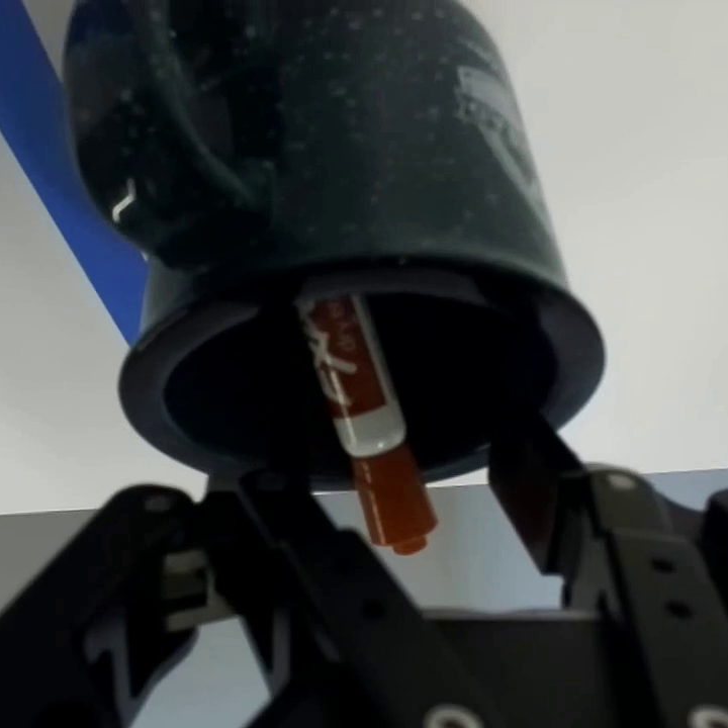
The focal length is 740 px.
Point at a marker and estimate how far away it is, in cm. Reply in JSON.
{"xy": [354, 374], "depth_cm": 17.7}
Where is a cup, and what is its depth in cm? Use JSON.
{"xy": [340, 153], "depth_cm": 13.8}
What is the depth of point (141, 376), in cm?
15.2
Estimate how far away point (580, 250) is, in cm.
25.7
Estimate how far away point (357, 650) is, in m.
0.079
